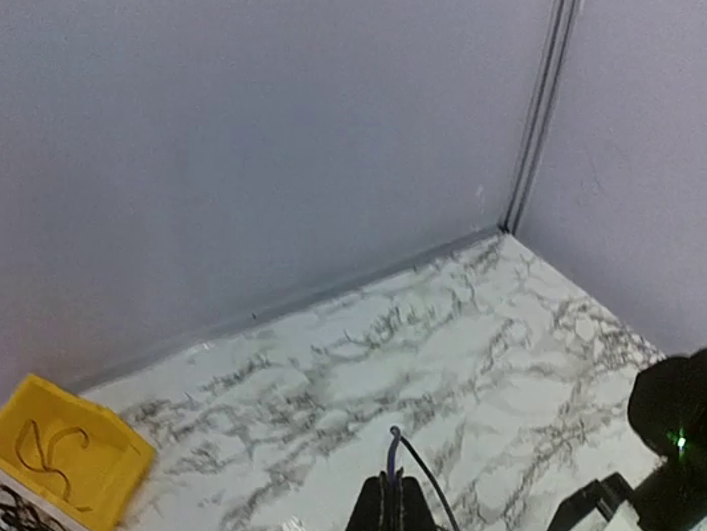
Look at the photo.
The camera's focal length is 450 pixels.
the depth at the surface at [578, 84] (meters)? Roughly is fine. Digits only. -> 0.66
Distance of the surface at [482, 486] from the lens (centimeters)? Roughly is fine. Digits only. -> 45
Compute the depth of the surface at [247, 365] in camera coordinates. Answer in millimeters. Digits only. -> 573
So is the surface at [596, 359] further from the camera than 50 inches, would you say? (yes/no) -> no
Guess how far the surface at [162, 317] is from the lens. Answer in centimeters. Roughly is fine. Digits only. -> 56
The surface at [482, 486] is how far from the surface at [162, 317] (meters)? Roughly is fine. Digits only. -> 0.45
